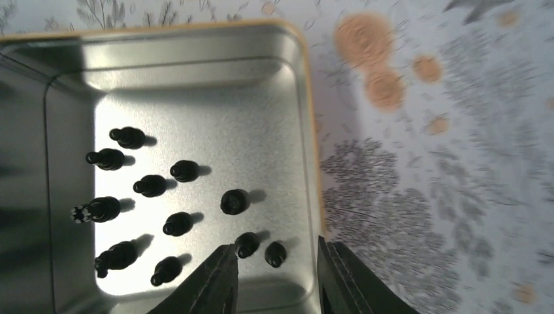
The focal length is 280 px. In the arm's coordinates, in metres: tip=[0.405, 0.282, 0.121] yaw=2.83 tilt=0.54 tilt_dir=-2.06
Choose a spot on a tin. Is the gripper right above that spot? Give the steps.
Tin: pixel (196, 63)
Going straight down, the gripper lands at: (270, 219)
Offset right in the image ≈ -0.054 m
Offset up in the image ≈ 0.114 m
Image right, in the arm's axes = (cos(yaw), sin(yaw)) = (cos(2.83), sin(2.83)) = (-0.952, 0.307)
Image up, in the arm's axes = (-sin(yaw), cos(yaw)) = (-0.307, -0.952)
Move = offset right · image right + offset up · image up = -0.054 · (-0.952, 0.307) + 0.114 · (-0.307, -0.952) = (0.016, -0.125) m
Goal = tip + move = (0.405, 0.282) + (0.016, -0.125) = (0.421, 0.157) m
Length of the move = √(0.016² + (-0.125)²) = 0.126 m
Lined up (within 0.02 m)? 0.126 ≥ 0.02, so no
